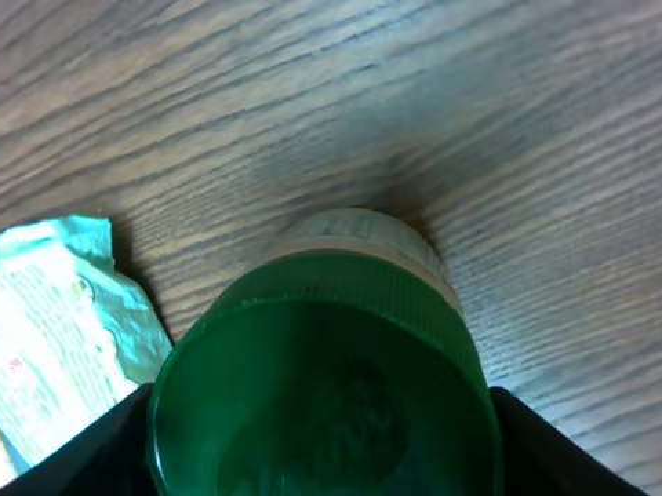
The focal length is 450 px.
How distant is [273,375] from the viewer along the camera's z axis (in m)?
0.073

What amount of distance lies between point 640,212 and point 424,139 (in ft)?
0.238

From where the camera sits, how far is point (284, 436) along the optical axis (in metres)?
0.075

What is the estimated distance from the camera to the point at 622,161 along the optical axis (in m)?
0.138

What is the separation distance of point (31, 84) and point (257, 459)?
15.4cm

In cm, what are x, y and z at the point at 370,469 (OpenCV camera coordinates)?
(0.7, 3.7, 7.4)

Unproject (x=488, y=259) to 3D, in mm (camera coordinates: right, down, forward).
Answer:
(53, 4, 151)

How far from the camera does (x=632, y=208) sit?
0.141m

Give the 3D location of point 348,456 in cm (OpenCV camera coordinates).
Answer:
(0.3, 3.5, 7.4)

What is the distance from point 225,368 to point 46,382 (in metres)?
0.121

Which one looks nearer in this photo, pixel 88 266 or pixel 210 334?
pixel 210 334

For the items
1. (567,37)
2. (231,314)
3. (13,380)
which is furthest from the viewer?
(13,380)

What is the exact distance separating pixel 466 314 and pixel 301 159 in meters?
0.078

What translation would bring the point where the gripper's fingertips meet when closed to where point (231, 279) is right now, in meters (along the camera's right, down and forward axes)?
(-0.036, -0.023, 0.069)

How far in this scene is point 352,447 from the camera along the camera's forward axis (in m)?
0.074

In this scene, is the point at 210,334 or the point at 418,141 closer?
the point at 210,334

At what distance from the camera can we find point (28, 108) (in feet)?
0.517

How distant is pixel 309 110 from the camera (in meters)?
0.146

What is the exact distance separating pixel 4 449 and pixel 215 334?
0.493 ft

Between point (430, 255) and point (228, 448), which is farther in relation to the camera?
point (430, 255)

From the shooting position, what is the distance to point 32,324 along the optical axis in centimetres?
15.0

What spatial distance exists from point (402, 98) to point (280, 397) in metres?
0.104

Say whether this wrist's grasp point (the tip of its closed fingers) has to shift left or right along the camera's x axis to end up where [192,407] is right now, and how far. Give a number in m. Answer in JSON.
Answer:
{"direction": "left", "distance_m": 0.023}

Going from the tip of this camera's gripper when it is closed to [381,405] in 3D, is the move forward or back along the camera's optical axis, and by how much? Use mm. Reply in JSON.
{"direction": "back", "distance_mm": 22}

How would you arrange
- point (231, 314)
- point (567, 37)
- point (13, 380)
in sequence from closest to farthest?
point (231, 314) < point (567, 37) < point (13, 380)

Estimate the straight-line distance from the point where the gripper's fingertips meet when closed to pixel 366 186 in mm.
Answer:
79

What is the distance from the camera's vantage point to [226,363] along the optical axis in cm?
7.3
